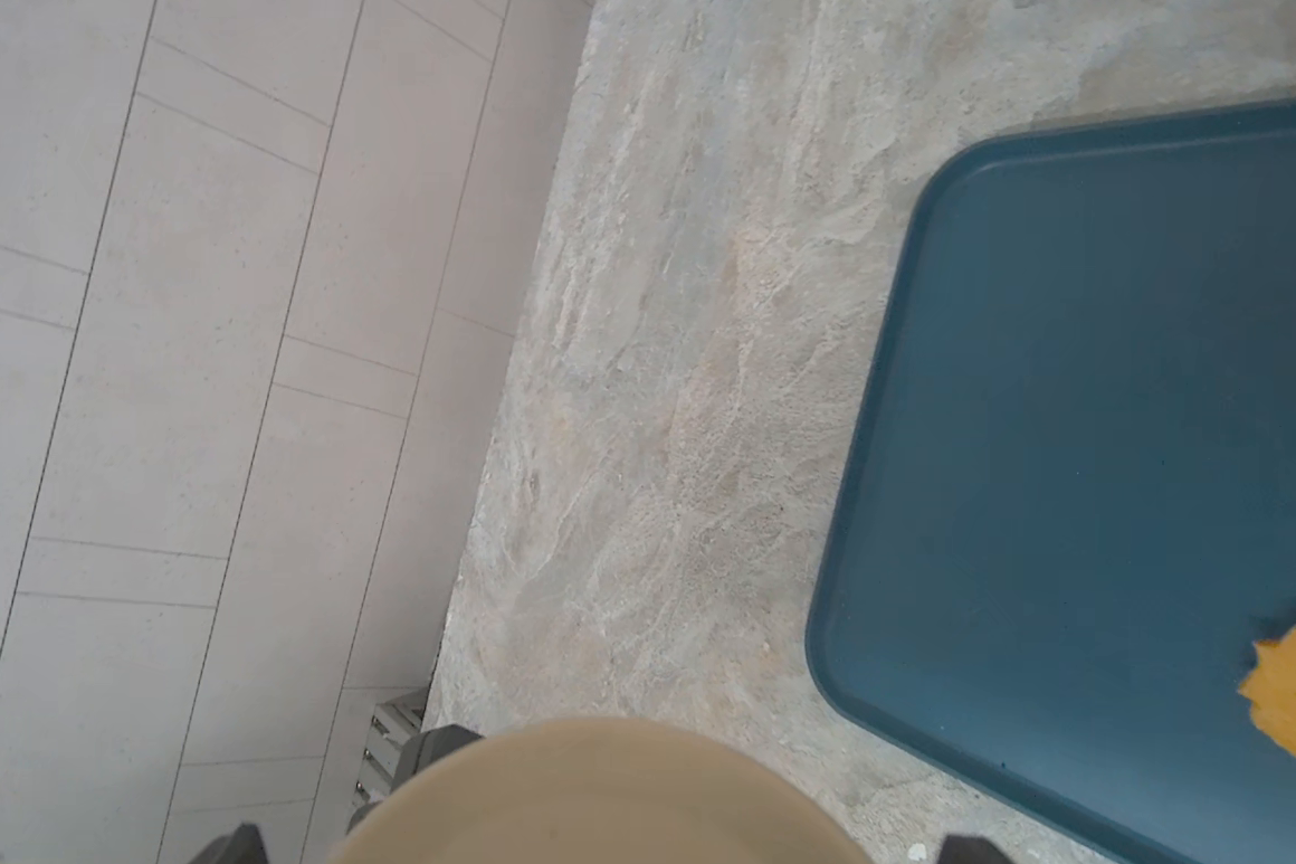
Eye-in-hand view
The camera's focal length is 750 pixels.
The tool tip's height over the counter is 29 centimetres.
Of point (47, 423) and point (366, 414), point (47, 423) is higher.
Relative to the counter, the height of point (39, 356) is 32 centimetres.
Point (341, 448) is 11 centimetres above the counter.
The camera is 37 centimetres above the counter.
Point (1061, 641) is 0 centimetres above the counter.
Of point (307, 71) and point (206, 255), point (307, 71) is lower.
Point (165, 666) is 20 centimetres above the counter.
